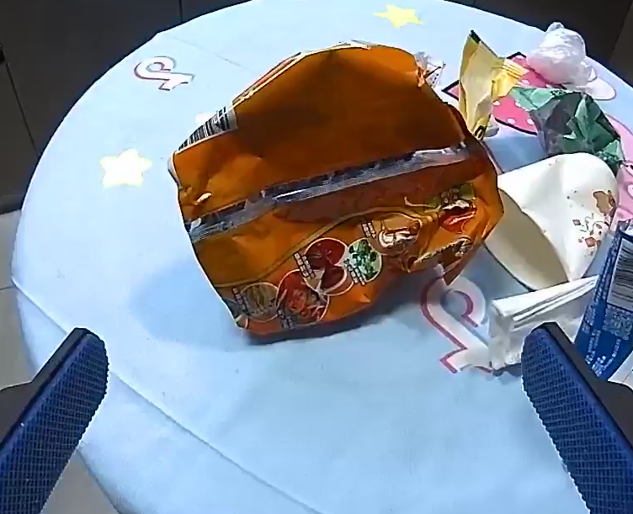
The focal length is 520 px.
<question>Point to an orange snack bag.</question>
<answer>(333, 192)</answer>
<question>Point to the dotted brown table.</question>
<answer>not in this picture</answer>
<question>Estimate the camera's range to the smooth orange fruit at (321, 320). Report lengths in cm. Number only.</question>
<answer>no smooth orange fruit in view</answer>
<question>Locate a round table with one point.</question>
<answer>(333, 478)</answer>
